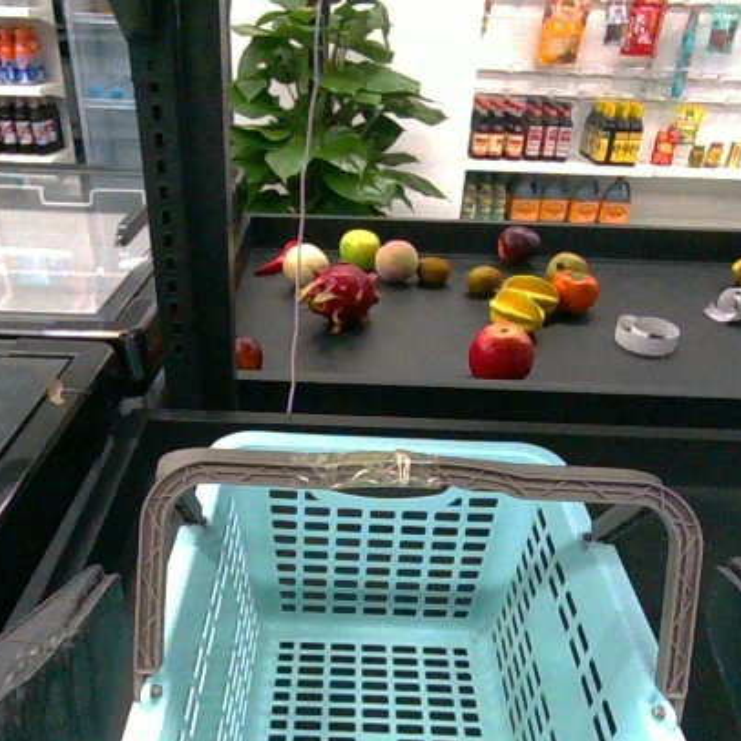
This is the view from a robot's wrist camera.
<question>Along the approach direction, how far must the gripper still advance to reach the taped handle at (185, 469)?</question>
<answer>0.238 m.</answer>
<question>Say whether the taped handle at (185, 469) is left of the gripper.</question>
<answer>yes</answer>
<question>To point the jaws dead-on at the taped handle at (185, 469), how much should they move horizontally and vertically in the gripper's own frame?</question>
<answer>0.087 m to the left; 0.129 m down.</answer>
